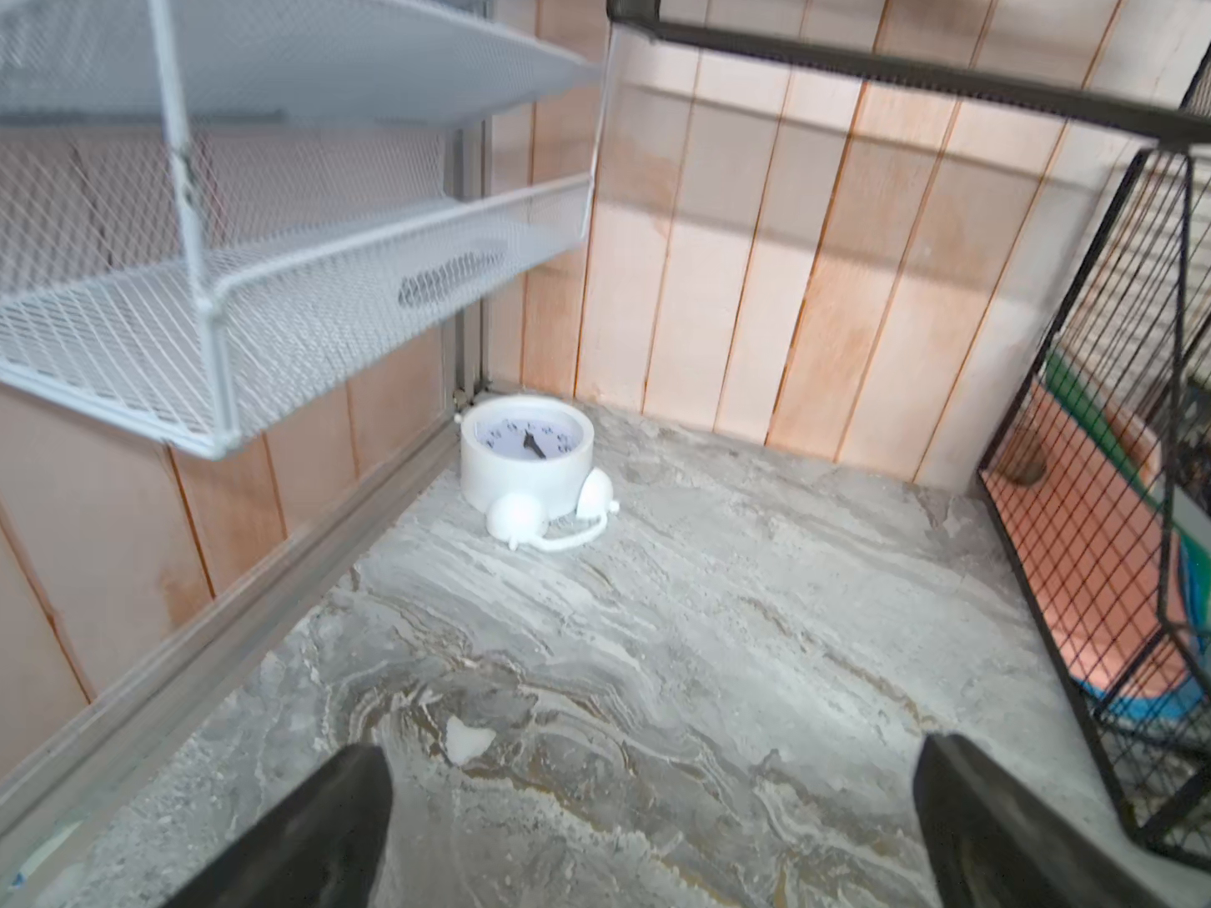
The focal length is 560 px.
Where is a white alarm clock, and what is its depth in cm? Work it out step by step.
Location: (530, 479)
Edge pixels: (464, 495), (593, 453)
Apparent size = √((593 - 464)² + (495 - 453)²) = 136 px
True size ≈ 8.5 cm
Depth = focal length × true size / apparent size = 560 × 8.5 / 136 = 35.0 cm
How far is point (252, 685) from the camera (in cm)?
24.0
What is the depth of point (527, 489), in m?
0.34
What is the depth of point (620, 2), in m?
0.28
